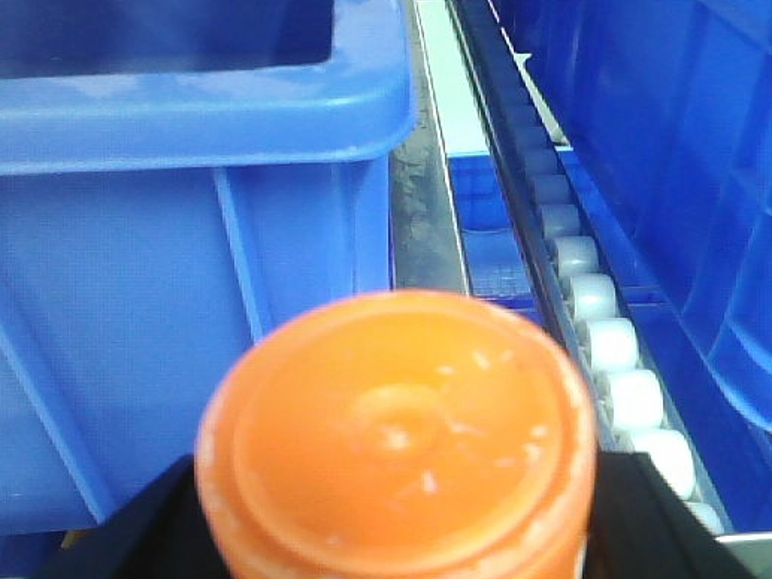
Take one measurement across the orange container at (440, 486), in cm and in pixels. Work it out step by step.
Physical span ≈ 4.4 cm
Edge pixels: (199, 486), (592, 486)
Span in the image = 592 − 199 = 393 px
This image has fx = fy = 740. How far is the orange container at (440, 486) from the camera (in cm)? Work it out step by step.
Distance = focal length × physical span ÷ span in the image = 740 × 4.4 ÷ 393 = 8.3 cm
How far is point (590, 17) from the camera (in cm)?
43.1
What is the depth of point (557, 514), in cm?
7.8
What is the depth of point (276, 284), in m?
0.187
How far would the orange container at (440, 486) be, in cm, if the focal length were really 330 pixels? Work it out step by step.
Distance = focal length × physical span ÷ span in the image = 330 × 4.4 ÷ 393 = 3.7 cm
